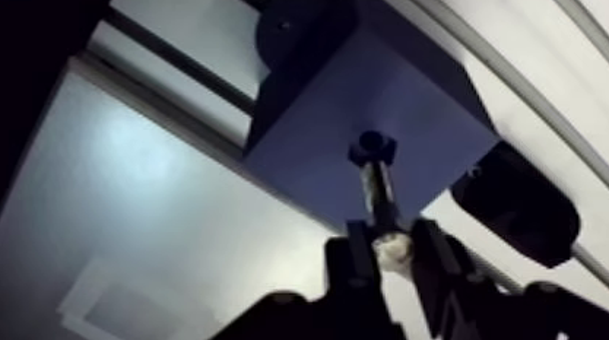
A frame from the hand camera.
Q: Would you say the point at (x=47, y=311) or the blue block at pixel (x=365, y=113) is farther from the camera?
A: The point at (x=47, y=311)
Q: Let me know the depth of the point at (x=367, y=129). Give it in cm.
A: 22cm
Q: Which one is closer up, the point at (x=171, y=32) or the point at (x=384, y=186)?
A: The point at (x=384, y=186)
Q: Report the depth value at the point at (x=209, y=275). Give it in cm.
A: 34cm
